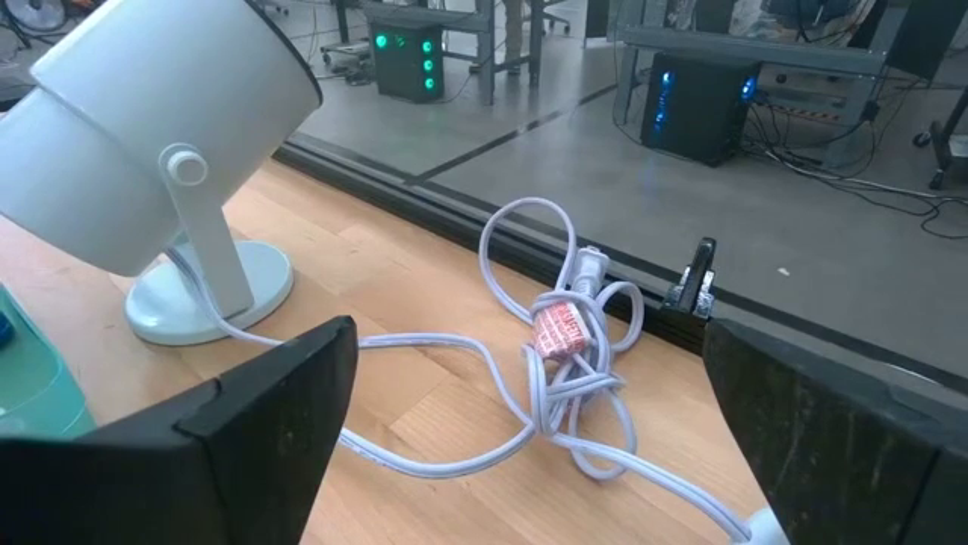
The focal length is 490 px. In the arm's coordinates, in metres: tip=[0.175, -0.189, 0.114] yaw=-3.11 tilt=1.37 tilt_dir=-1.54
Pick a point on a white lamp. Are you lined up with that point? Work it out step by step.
White lamp: at (176, 91)
Spot straight below the gripper: below the image
Offset right in the image ≈ -0.162 m
Offset up in the image ≈ 0.166 m
Image right, in the arm's axes = (cos(yaw), sin(yaw)) = (cos(-3.11), sin(-3.11)) = (-1.000, -0.032)
Image up, in the arm's axes = (-sin(yaw), cos(yaw)) = (0.032, -1.000)
Move = offset right × image right + offset up × image up = -0.162 × (-1.000, -0.032) + 0.166 × (0.032, -1.000) = (0.167, -0.161) m
New position = tip + move = (0.175, -0.189) + (0.167, -0.161) = (0.342, -0.350) m
Length of the move = √(0.167² + (-0.161)²) = 0.232 m
Lined up (within 0.02 m)? 0.232 ≥ 0.02, so no
